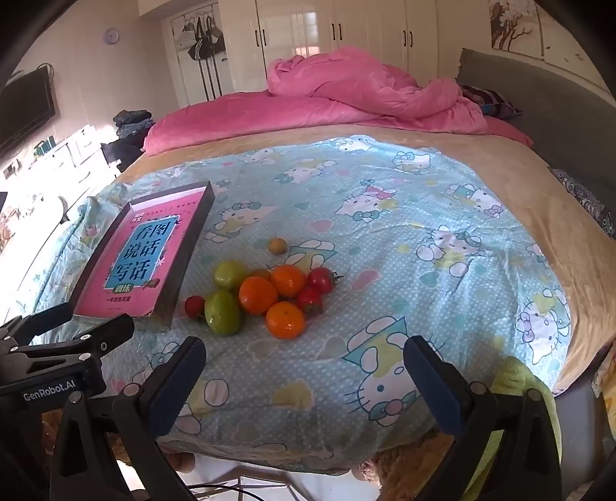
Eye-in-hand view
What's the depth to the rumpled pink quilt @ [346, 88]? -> 599 millimetres
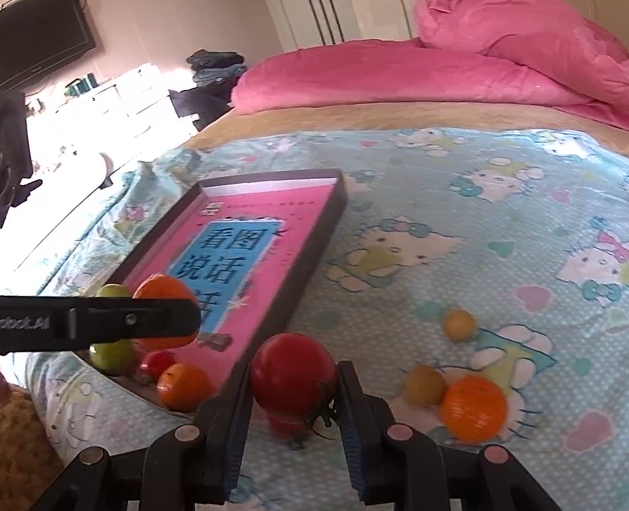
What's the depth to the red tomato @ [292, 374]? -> 100 millimetres
